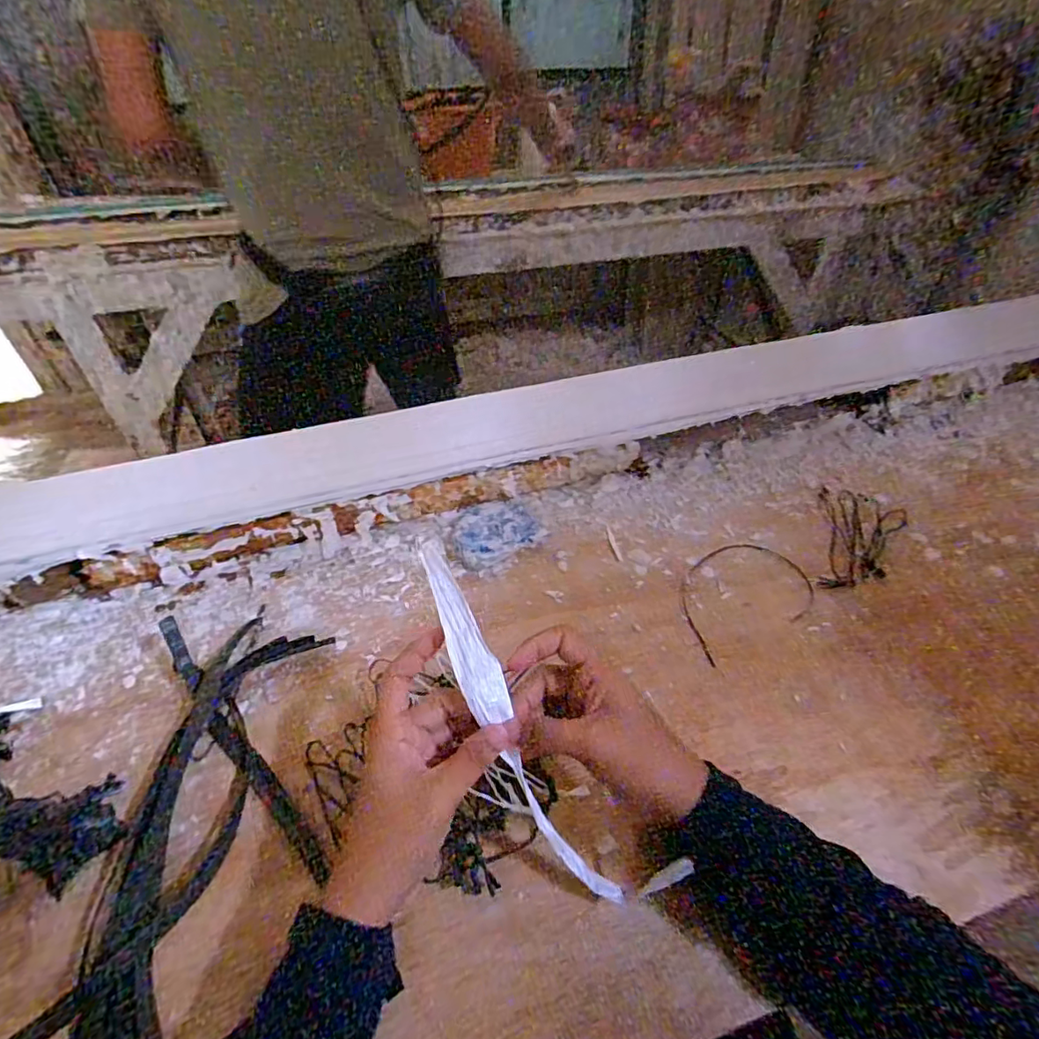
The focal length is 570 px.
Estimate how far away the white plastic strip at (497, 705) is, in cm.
34.2
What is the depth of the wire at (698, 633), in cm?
53.9
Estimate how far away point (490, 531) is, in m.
0.562
